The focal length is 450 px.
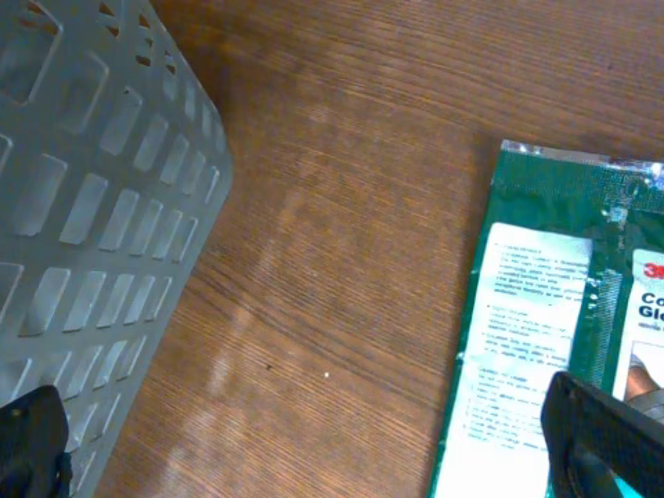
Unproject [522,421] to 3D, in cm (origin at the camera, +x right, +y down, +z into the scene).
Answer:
(9.8, 9.0, 24.1)

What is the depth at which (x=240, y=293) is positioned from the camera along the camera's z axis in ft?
0.958

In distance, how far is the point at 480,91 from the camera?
284 millimetres

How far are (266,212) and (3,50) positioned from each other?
0.642ft

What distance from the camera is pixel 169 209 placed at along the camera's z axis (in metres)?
0.219

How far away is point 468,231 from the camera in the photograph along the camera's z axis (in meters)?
0.272

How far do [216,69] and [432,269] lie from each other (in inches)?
8.20

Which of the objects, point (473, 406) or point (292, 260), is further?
point (292, 260)

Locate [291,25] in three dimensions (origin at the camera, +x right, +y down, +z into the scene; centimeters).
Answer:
(-2.9, -15.8, 31.6)

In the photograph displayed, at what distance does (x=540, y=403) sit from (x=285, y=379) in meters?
0.141

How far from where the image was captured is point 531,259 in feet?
0.825

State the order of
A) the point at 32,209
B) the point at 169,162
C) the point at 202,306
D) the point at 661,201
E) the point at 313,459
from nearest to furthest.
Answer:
1. the point at 32,209
2. the point at 169,162
3. the point at 661,201
4. the point at 313,459
5. the point at 202,306

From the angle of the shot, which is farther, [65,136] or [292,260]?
[292,260]

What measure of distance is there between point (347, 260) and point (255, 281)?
6.2 centimetres

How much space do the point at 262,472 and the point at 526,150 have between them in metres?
0.245

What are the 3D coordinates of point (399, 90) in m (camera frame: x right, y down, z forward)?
(0.043, -0.102, 0.294)

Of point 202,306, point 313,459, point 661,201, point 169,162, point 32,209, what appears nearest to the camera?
point 32,209

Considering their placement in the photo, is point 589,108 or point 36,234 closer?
point 36,234

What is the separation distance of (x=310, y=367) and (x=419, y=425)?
71mm

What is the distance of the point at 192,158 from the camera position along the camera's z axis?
0.224 m

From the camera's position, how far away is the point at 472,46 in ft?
0.948

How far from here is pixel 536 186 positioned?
0.839ft

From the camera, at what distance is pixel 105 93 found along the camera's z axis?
0.488 ft
